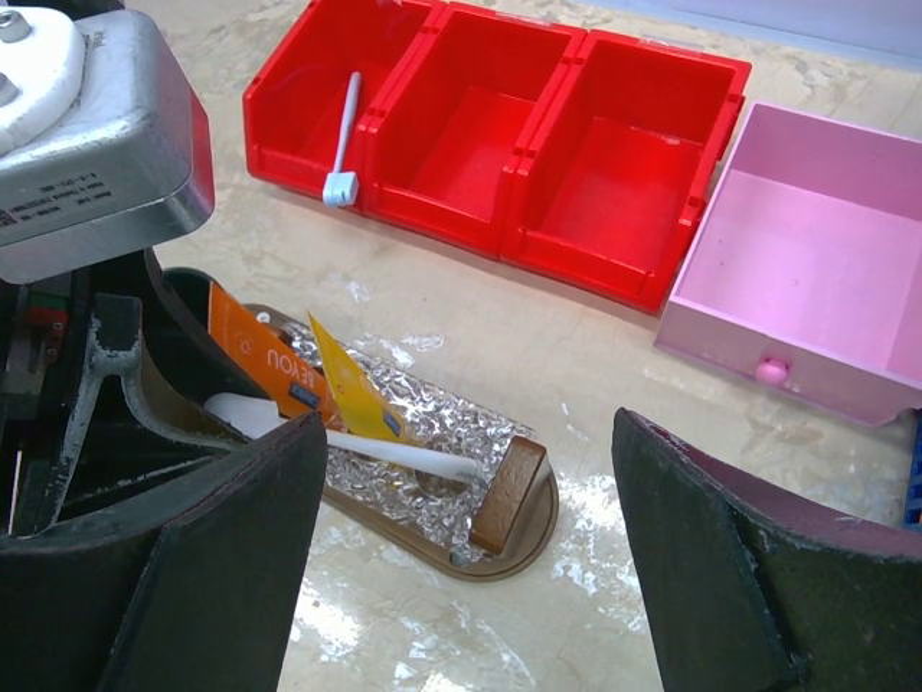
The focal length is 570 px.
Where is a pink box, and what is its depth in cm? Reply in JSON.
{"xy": [814, 245], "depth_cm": 41.3}
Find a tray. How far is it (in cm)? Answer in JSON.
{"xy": [545, 522], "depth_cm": 35.3}
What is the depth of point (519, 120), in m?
0.50
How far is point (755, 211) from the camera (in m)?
0.43
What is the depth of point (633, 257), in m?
0.43
